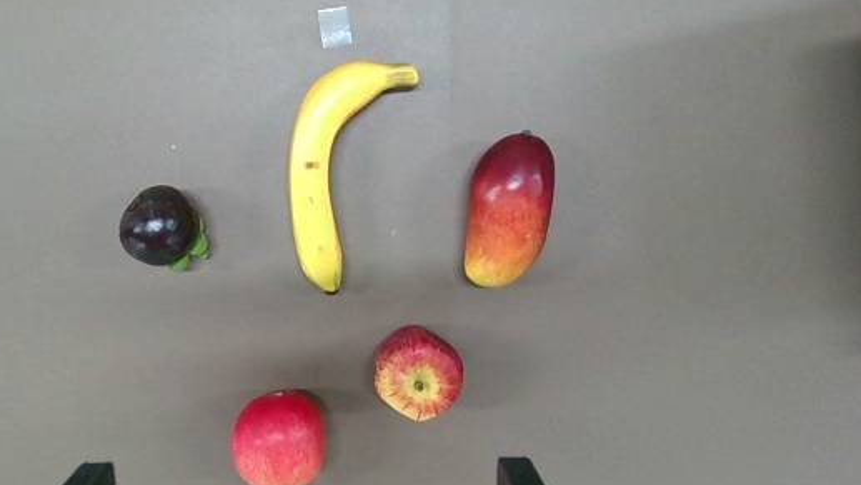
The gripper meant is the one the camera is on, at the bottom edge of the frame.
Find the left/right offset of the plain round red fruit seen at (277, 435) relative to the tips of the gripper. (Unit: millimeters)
left by 48
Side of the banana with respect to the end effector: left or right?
right
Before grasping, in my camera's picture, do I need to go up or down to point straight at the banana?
up
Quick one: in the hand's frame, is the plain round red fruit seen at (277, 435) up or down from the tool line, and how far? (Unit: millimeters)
down by 125
